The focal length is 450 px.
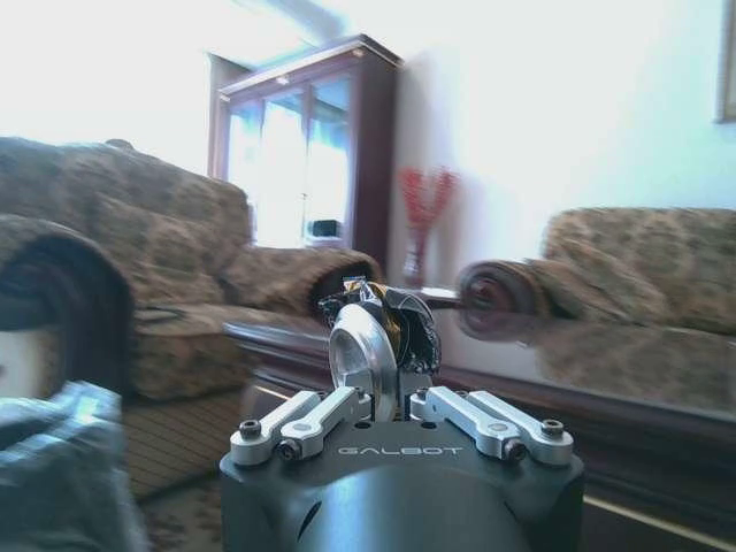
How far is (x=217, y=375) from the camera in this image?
108.8 cm

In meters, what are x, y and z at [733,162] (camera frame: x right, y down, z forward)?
(1.595, -0.506, 1.915)

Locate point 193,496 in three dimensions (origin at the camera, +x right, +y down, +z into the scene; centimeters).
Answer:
(-42.8, 54.9, 113.0)

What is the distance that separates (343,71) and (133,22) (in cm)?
164.5

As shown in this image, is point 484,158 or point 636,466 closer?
point 636,466

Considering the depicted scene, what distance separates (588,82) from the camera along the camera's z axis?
229.1 centimetres

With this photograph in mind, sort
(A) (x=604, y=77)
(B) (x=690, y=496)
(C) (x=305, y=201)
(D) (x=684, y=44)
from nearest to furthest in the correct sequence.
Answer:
(B) (x=690, y=496)
(D) (x=684, y=44)
(A) (x=604, y=77)
(C) (x=305, y=201)

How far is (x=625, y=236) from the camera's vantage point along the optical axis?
75.14 inches

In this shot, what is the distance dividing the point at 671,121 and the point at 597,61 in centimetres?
49.0

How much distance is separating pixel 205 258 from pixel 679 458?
152.2cm

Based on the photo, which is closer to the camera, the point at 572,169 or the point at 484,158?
the point at 572,169

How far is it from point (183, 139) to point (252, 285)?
2.434m

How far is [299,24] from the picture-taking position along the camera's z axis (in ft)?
10.600

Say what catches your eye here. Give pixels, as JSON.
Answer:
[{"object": "trash", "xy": [416, 330]}]

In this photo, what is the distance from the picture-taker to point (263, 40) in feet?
10.878

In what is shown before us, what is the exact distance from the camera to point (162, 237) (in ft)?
4.867

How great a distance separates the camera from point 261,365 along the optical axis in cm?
69.7

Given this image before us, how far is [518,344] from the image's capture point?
2.133 feet
